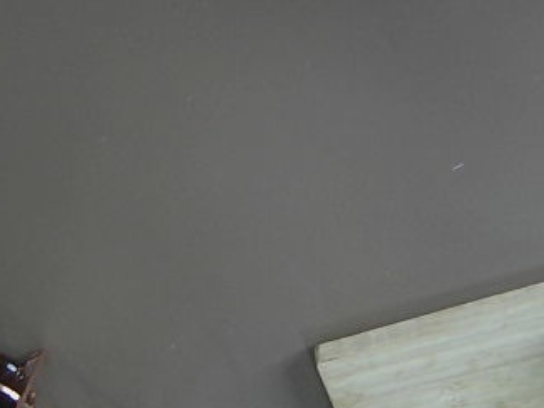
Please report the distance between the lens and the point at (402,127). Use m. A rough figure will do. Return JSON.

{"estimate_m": 0.41}

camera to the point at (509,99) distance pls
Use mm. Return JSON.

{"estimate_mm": 406}

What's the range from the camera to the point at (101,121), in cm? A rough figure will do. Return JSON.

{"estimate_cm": 41}

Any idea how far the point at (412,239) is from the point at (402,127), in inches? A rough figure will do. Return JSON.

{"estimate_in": 3}

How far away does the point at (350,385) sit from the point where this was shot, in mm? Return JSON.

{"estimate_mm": 474}

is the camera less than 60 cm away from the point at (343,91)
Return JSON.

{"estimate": true}

